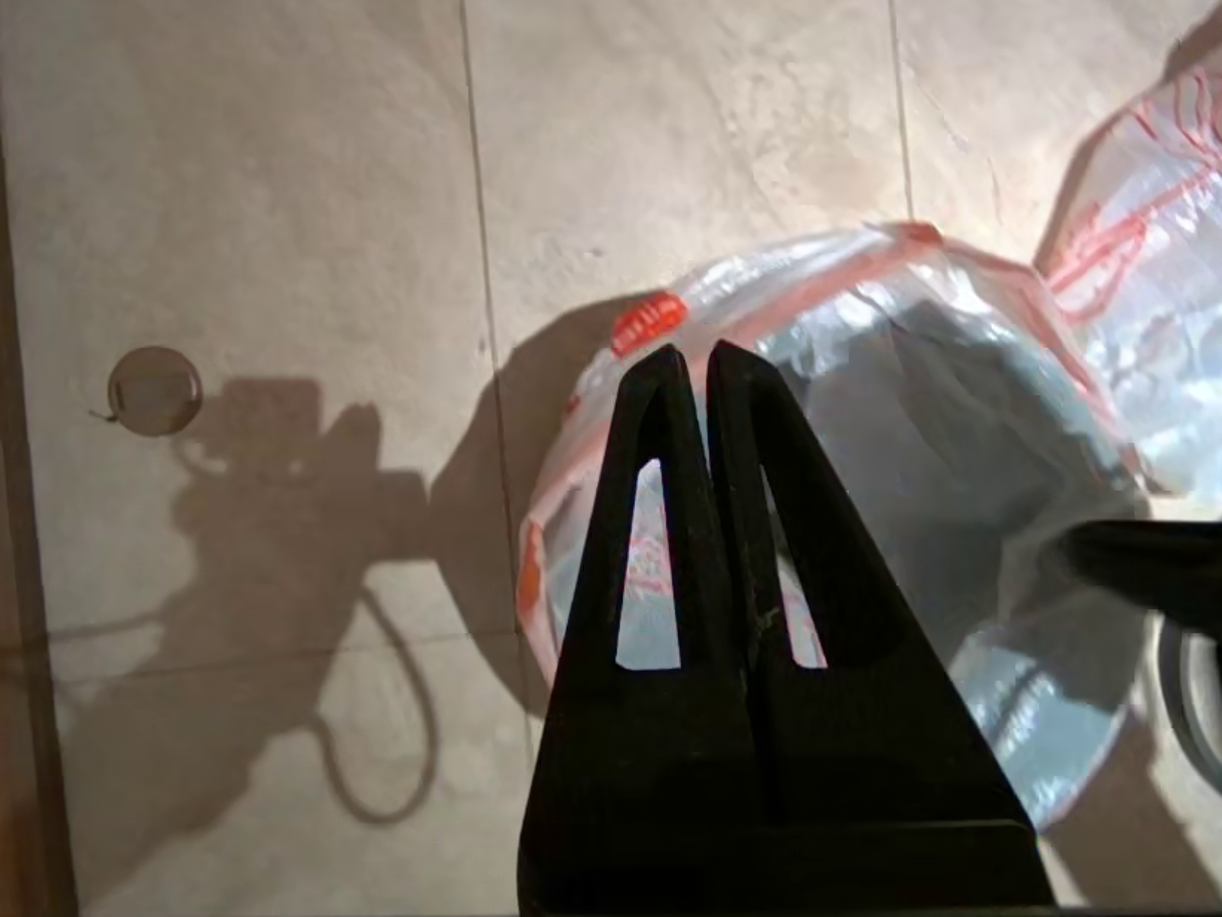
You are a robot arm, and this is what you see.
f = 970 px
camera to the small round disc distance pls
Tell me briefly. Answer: Maybe 59.7 centimetres.
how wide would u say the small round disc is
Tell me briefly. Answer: It's about 5.8 centimetres across.
